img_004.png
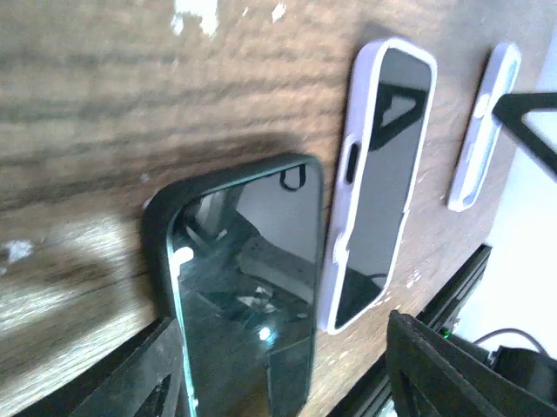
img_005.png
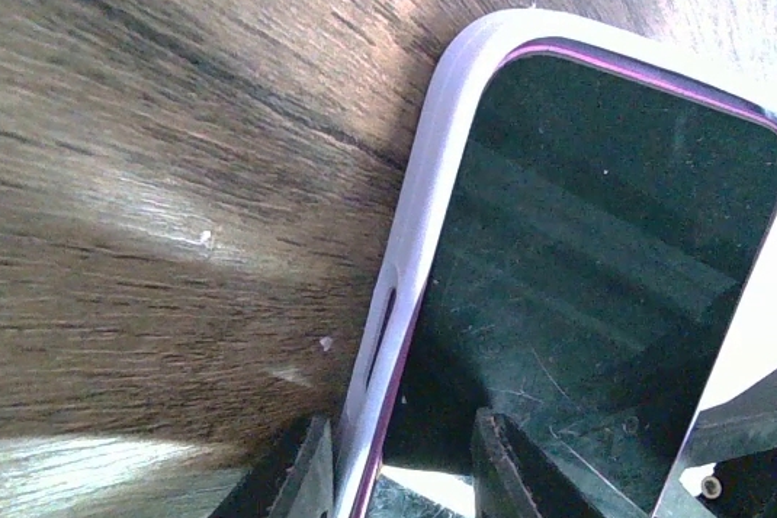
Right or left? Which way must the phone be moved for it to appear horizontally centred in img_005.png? left
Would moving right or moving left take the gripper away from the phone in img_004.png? left
